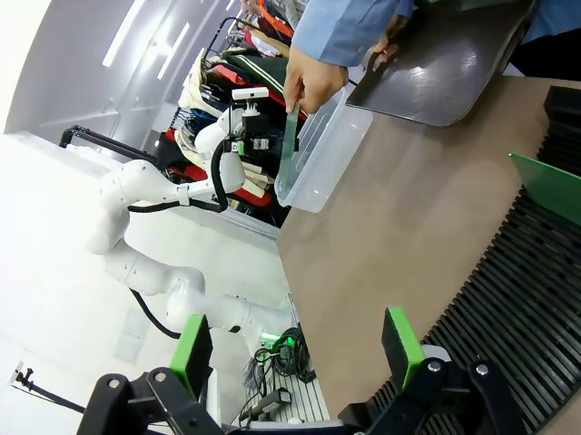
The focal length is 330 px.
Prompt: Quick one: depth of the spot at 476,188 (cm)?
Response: 38.5 centimetres

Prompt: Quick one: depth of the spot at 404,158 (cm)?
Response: 57.7 centimetres

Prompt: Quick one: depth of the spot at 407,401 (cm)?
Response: 7.8 centimetres

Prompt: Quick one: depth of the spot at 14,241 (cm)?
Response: 175.3 centimetres

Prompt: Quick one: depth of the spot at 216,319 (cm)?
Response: 95.3 centimetres

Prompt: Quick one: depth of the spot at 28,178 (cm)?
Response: 163.2 centimetres

